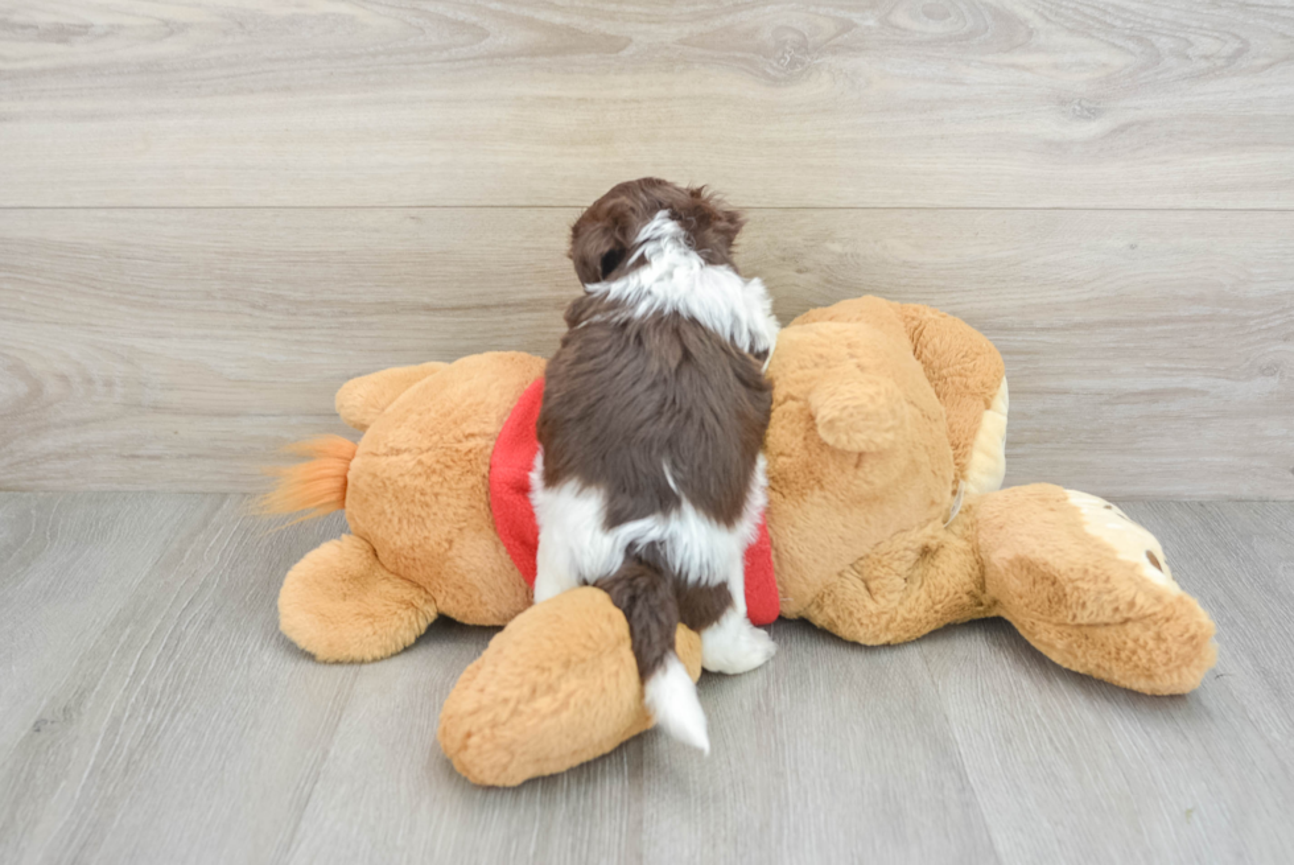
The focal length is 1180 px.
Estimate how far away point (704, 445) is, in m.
0.62
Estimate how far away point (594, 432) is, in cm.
62.0
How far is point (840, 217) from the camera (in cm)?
76.8
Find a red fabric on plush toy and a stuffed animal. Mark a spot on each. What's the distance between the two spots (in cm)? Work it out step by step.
Red fabric on plush toy: at (527, 530), depth ≈ 66.8 cm
Stuffed animal: at (814, 561), depth ≈ 67.9 cm
Gap in the image plane ≈ 16.5 cm
Depth gap = 67.9 − 66.8 = 1.1 cm
Distance = √(gap in the image plane² + depth gap²) = √(16.5² + 1.1²) = 16.5 cm
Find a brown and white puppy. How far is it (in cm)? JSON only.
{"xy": [658, 436], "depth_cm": 61.0}
